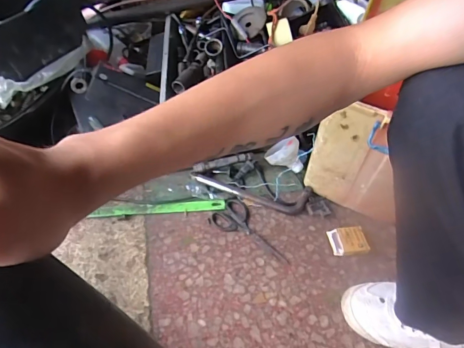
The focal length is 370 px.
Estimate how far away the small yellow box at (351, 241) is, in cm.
64.5
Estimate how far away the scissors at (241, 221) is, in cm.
66.4
